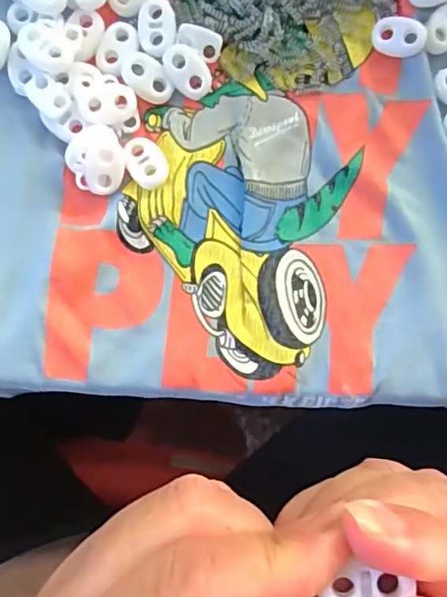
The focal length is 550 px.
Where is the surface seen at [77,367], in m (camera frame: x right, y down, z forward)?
(-0.058, 0.027, 0.221)

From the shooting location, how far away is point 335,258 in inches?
9.09

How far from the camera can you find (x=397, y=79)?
237mm

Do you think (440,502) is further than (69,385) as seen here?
No

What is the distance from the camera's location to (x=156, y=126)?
22.8 centimetres

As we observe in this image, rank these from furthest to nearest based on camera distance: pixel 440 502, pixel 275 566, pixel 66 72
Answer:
pixel 66 72 → pixel 440 502 → pixel 275 566

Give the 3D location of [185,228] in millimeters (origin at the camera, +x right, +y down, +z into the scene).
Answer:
(-15, -29, 226)

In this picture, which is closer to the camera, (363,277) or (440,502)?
(440,502)

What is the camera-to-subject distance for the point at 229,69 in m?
0.230

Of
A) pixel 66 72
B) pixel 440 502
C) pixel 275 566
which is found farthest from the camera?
pixel 66 72

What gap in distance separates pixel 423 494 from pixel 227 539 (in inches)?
2.13

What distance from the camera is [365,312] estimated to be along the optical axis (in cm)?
23.0

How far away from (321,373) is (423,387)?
4.4 cm

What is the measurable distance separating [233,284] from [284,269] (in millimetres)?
22

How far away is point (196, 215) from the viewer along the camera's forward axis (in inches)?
8.94

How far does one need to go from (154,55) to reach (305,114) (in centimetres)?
6.7

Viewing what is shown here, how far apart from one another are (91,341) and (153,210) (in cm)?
5.8

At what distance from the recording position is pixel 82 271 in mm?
221

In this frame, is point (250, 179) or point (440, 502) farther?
point (250, 179)

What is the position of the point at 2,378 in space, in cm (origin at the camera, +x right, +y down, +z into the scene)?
(-8.7, 3.1, 22.0)

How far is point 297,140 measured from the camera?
0.761ft

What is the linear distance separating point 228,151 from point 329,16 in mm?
73

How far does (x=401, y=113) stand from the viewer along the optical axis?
234mm
